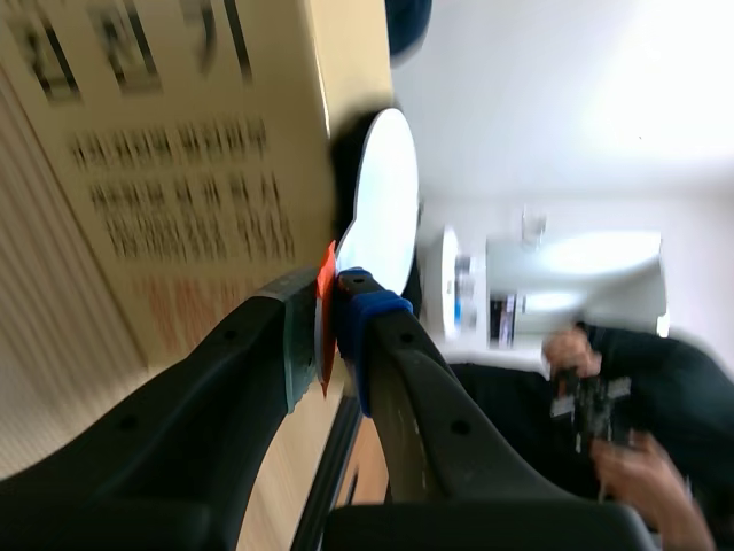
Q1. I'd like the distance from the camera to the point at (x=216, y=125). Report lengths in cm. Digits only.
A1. 13.0

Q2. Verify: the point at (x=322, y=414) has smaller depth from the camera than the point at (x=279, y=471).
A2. No.

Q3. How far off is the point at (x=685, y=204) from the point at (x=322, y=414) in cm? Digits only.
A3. 238.8

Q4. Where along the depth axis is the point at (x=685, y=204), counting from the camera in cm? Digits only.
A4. 216.2

